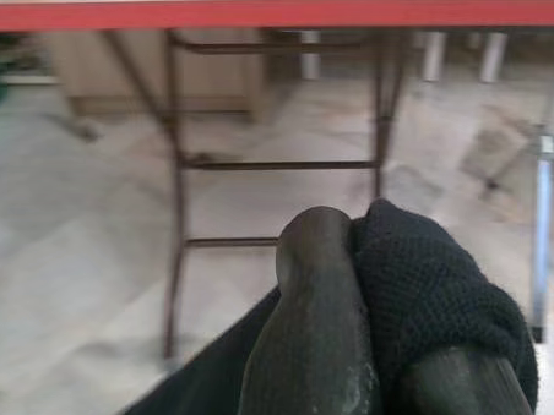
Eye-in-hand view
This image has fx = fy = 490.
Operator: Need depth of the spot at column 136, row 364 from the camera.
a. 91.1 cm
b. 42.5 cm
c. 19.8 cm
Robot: a.
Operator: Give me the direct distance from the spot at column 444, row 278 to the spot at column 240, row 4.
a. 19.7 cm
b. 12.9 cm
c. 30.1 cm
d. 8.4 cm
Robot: c.
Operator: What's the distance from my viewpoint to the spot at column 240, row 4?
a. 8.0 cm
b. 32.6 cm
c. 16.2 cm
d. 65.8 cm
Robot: b.
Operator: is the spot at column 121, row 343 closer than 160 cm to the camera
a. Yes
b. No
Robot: a.
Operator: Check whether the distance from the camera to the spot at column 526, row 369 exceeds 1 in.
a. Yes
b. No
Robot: a.
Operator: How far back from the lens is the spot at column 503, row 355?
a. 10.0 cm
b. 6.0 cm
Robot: b.
